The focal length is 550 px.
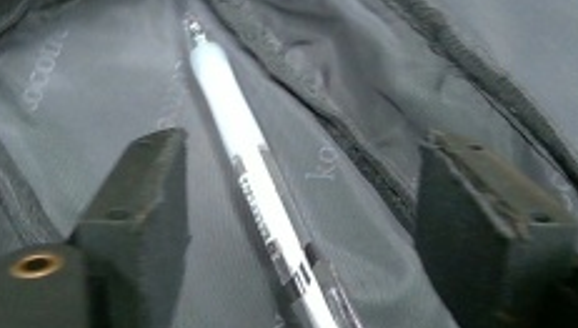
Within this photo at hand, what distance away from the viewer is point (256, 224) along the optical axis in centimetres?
15.5

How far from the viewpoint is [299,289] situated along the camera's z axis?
5.51 inches

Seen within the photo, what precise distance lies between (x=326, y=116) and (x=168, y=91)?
5.0cm

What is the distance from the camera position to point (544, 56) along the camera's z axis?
164 mm

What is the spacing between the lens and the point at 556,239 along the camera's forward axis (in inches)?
2.80

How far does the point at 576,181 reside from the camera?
140 mm

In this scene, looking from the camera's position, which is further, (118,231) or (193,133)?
(193,133)

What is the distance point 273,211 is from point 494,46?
0.079m

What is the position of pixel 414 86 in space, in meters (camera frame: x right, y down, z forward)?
(0.036, -0.022, 0.158)

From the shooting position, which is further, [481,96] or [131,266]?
[481,96]

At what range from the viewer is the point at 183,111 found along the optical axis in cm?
16.7

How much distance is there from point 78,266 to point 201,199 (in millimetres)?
89

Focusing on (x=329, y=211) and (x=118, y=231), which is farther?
(x=329, y=211)

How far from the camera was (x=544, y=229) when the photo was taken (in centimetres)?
7.1

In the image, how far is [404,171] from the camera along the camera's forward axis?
6.50 inches

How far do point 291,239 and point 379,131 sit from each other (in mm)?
46

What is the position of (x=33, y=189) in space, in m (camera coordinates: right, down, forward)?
(-0.071, 0.007, 0.148)

